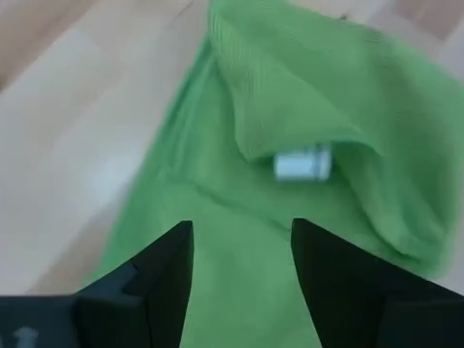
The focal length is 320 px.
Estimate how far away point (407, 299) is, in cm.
5.5
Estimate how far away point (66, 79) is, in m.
0.18
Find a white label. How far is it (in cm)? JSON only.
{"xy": [302, 163], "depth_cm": 14.8}
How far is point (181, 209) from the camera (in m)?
0.16
